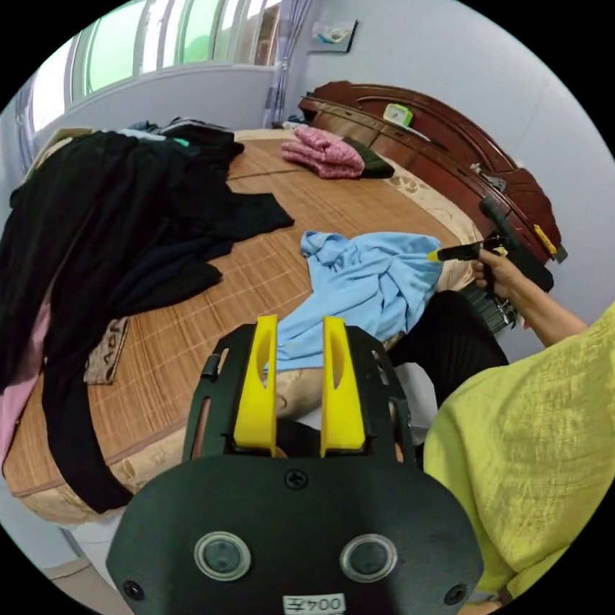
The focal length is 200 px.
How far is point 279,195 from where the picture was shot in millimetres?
629

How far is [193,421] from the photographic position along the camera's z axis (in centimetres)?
6.0

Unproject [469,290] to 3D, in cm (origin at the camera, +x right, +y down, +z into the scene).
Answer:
(75.7, -9.3, 77.2)

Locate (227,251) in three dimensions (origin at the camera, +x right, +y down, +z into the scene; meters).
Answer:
(-0.185, -0.133, 0.440)

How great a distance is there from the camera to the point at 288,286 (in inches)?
16.76

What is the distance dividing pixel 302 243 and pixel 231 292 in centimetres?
20.3

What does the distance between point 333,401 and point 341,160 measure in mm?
955

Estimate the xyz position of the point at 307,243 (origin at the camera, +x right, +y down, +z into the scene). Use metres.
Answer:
(0.001, -0.154, 0.469)

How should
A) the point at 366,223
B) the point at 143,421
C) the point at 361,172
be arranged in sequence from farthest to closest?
1. the point at 361,172
2. the point at 366,223
3. the point at 143,421

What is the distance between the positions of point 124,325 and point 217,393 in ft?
1.259

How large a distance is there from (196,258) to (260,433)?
1.391 feet

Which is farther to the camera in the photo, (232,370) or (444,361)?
(444,361)

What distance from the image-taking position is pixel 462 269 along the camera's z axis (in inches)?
28.55

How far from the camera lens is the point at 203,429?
59 mm

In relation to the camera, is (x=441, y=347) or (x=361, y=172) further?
(x=361, y=172)

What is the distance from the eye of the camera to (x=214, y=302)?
36.6 cm

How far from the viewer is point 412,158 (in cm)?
95.4

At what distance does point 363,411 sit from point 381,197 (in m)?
0.999

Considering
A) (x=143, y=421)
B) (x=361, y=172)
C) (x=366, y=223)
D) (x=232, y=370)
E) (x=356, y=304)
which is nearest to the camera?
(x=232, y=370)

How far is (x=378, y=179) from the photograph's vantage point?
3.216 ft

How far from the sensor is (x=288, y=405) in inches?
12.53

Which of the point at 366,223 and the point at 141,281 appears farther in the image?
the point at 366,223

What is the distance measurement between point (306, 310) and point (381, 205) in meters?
0.669
